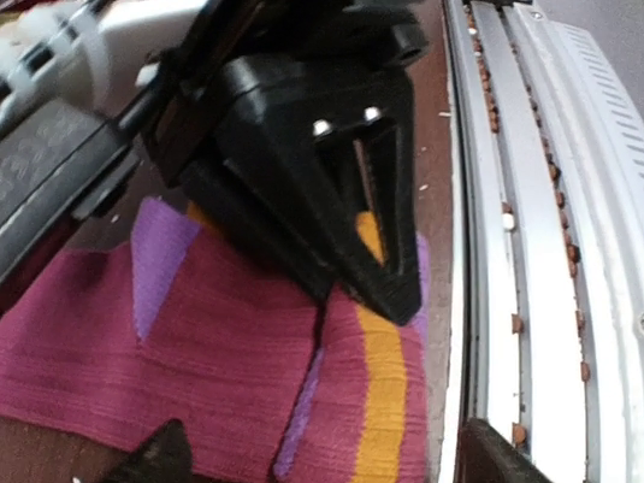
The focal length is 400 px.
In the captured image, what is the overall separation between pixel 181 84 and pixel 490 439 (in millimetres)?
120

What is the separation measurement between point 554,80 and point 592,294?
157mm

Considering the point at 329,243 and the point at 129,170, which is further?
the point at 329,243

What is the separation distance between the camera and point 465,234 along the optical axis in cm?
17.0

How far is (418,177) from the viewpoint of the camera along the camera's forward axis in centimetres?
18.4

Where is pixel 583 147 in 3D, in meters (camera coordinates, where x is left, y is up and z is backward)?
(-0.145, 0.052, -0.189)

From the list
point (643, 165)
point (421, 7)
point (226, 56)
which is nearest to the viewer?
point (226, 56)

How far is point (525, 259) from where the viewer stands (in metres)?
0.16

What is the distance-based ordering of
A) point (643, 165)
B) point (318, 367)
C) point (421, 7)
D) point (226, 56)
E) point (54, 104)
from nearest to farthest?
point (54, 104)
point (226, 56)
point (318, 367)
point (643, 165)
point (421, 7)

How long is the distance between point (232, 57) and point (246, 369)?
3.64 inches

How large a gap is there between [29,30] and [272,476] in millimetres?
130

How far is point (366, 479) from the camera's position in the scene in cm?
8.8

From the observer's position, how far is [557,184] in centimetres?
18.6

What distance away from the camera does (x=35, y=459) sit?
0.378 feet

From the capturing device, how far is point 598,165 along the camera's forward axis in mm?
181

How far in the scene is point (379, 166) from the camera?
0.419ft

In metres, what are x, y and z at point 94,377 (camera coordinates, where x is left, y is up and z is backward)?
(0.082, -0.049, -0.124)

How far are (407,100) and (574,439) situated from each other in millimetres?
132

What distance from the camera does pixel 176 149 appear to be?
11.9 cm

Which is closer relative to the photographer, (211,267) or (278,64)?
(278,64)

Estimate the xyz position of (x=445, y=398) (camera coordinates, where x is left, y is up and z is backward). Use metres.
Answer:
(-0.043, -0.054, -0.129)

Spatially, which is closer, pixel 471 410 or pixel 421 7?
pixel 471 410

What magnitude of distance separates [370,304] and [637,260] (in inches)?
5.31
